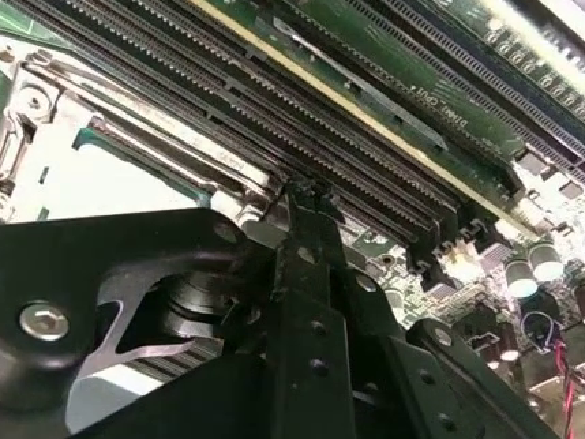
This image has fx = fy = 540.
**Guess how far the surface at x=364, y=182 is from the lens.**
About 151 millimetres.

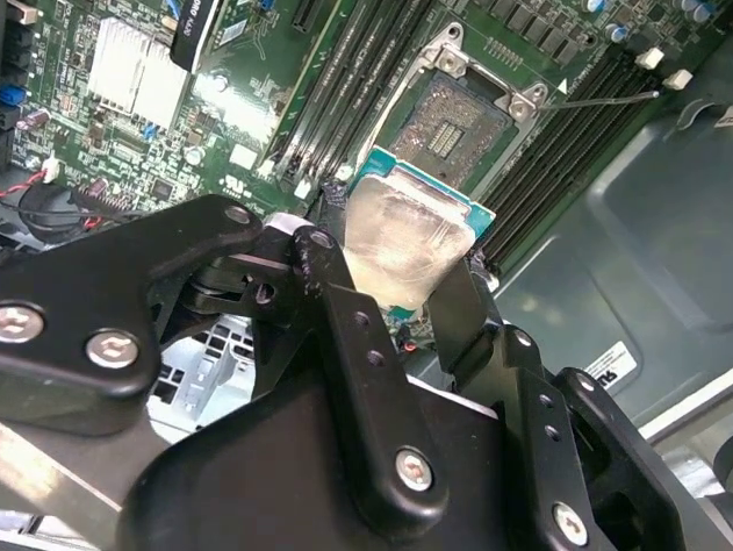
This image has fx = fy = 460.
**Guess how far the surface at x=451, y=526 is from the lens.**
About 65 millimetres.

